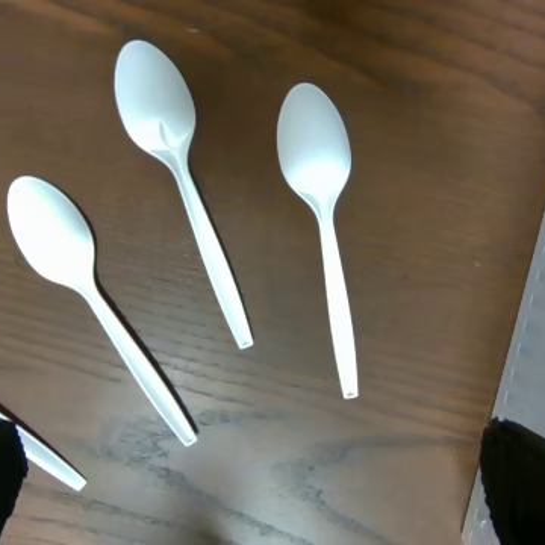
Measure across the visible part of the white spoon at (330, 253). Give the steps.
Physical span ~ 17.0 cm
Opposite edges: (302, 83), (354, 397)
Span in the image = sqrt((354 - 302)**2 + (397 - 83)**2) = 318 px
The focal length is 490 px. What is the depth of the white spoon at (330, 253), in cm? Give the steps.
Distance = focal length * physical span / span in the image = 490 * 17.0 / 318 = 26.2 cm
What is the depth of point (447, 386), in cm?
27.4
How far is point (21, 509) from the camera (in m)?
0.278
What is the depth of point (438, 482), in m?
0.281
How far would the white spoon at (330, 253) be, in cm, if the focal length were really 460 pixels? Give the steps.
Distance = focal length * physical span / span in the image = 460 * 17.0 / 318 = 24.6 cm
